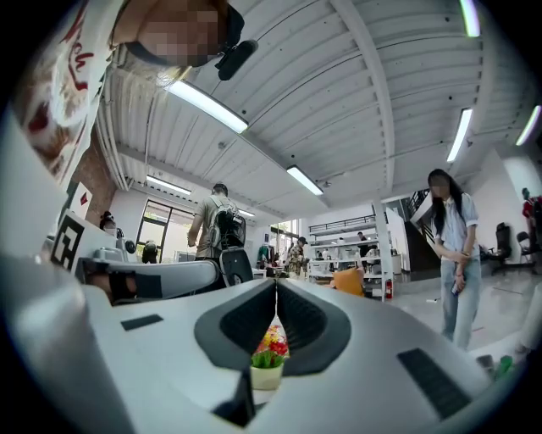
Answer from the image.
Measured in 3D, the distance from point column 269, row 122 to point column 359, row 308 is 2.2 meters.
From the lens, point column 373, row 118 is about 1.4 meters away.
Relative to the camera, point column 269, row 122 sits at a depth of 1.7 meters.
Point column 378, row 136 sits 1.6 meters from the camera.
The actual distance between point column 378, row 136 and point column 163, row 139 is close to 3.9 meters.
